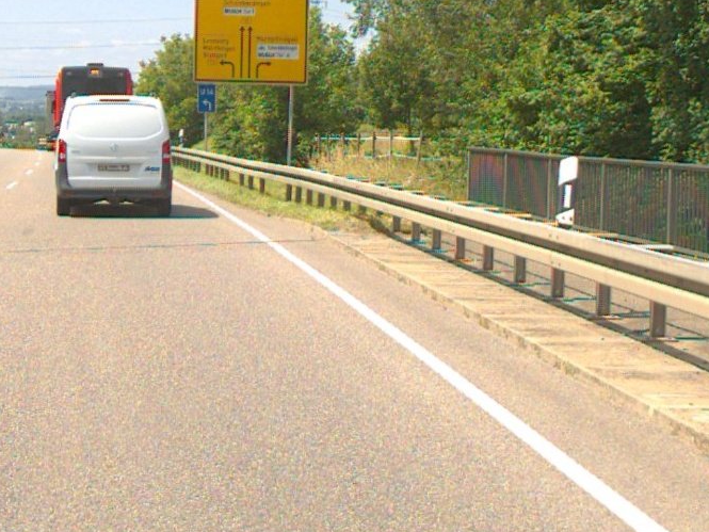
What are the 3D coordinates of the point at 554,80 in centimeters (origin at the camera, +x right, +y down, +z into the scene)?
(333, -296, 2908)

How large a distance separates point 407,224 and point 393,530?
53.3ft

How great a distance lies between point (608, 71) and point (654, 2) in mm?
3216

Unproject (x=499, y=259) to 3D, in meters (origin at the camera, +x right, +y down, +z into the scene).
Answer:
(1.44, -0.07, 17.65)

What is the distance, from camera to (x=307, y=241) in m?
22.0

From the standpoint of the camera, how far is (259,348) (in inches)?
464

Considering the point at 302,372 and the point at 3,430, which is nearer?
the point at 3,430

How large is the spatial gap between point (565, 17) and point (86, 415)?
2625cm

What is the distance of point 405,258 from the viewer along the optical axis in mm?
18672

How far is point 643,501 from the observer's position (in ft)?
23.9

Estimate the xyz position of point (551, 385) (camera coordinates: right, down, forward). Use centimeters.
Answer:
(115, 66, 1040)

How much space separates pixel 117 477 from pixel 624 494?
2.12 meters

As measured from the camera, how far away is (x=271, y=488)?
719cm

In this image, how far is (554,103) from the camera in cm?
2922

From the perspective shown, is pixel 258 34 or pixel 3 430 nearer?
pixel 3 430

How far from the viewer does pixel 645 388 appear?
9.79 meters

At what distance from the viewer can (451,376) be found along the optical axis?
10602 millimetres

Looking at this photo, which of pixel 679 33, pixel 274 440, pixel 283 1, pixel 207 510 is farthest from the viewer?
pixel 283 1

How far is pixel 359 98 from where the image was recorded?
2389 inches

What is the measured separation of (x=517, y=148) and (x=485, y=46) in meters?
7.48

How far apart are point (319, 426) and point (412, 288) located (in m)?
7.42

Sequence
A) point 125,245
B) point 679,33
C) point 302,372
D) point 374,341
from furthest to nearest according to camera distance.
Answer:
point 679,33 → point 125,245 → point 374,341 → point 302,372
